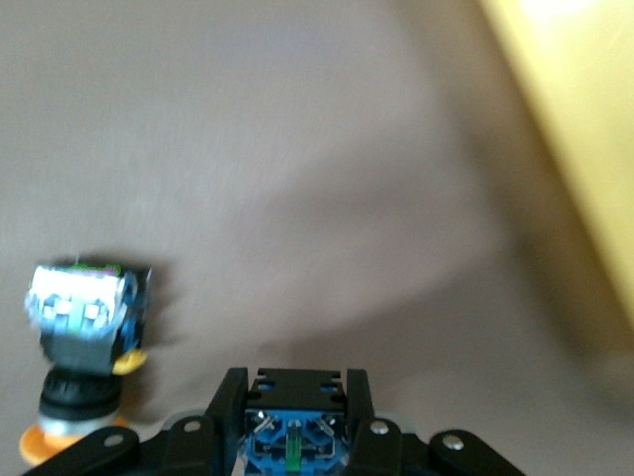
Input: Estimate depth: the point at (x=510, y=207). A rough figure will do.
Output: 18 cm
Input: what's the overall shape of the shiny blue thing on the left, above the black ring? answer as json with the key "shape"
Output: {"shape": "boxy"}
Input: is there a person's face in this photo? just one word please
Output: no
Input: how about the tray at (x=596, y=119), is it farther than 10 cm from the camera
(yes/no)
Output: Yes
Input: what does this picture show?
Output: a close view of a grey surface with black and blue gripper parts at the bottom, a shiny blue boxy thing with black and orange parts at the left, and a blurry yellow object in the upper right.
